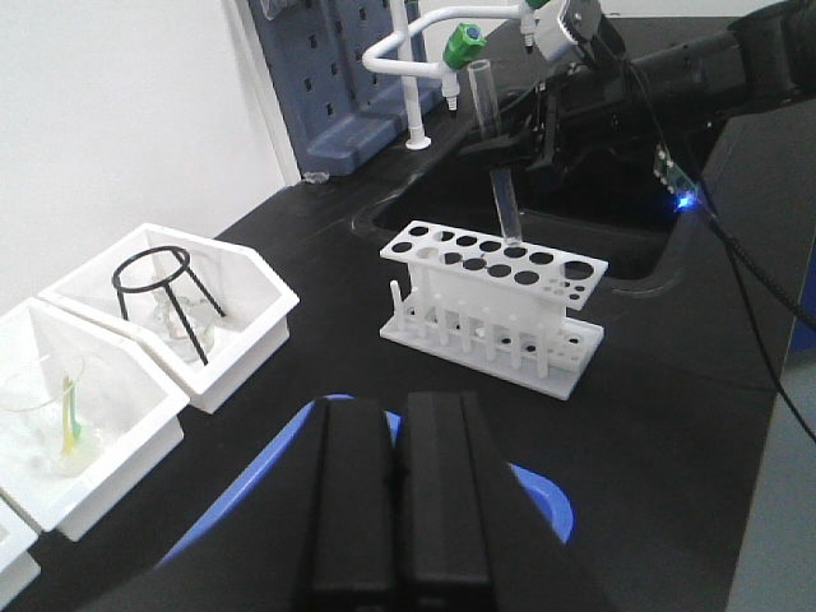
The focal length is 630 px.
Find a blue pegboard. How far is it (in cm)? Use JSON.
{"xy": [344, 111], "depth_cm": 109.3}
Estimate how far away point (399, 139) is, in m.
1.106
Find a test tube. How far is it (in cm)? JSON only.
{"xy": [480, 73], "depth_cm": 47.9}
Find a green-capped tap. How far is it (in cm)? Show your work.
Pixel: (466, 43)
Edge pixels: (450, 65), (477, 27)
Size in the image = sqrt((477 - 450)^2 + (65 - 27)^2) = 47 px
True size: about 5.5 cm
Depth = focal length * true size / size in the image = 630 * 5.5 / 47 = 73.7 cm
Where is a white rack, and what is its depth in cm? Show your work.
Pixel: (486, 305)
Edge pixels: (474, 369), (503, 244)
Size in the image = sqrt((503 - 474)^2 + (369 - 244)^2) = 128 px
True size: about 13.2 cm
Depth = focal length * true size / size in the image = 630 * 13.2 / 128 = 65.0 cm
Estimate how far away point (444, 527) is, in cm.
8.4
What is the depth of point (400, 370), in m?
0.661
